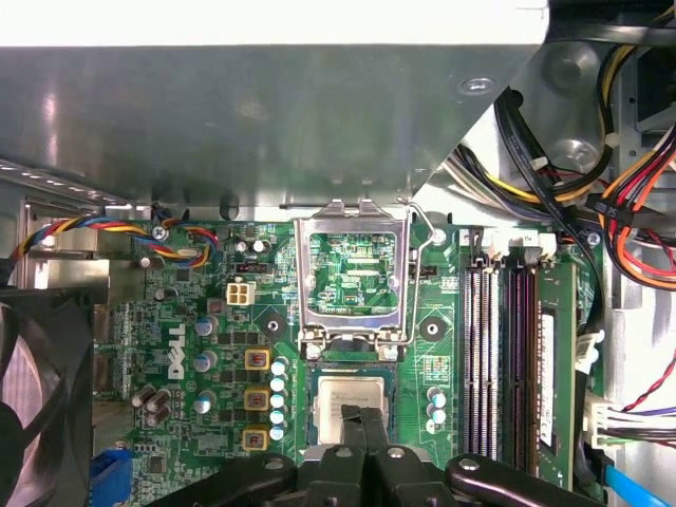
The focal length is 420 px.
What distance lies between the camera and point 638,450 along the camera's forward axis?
0.205 m

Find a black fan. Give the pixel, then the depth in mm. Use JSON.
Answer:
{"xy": [43, 402], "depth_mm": 138}

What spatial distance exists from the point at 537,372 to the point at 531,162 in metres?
0.096

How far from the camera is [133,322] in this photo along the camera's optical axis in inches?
7.93

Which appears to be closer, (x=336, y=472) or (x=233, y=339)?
(x=336, y=472)

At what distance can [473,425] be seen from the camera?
193 millimetres

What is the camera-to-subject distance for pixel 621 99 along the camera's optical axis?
203 millimetres

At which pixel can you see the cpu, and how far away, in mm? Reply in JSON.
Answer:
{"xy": [340, 397], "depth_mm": 191}

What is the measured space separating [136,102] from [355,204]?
12.5 centimetres

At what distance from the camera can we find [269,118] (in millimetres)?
89

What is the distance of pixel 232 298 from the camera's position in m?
0.194

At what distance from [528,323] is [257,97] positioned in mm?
163

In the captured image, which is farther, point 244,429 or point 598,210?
point 244,429

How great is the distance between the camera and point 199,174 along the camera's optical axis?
144 millimetres

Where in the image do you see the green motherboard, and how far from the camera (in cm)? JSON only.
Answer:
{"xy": [211, 317], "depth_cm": 20.0}

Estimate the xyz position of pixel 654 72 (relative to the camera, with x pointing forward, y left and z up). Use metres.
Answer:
(0.191, -0.146, 0.086)

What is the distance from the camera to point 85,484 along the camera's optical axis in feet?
0.480

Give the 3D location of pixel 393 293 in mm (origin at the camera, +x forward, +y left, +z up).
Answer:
(198, -26, -16)

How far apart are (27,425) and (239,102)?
12.5 centimetres

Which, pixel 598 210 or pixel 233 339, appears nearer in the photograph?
pixel 598 210
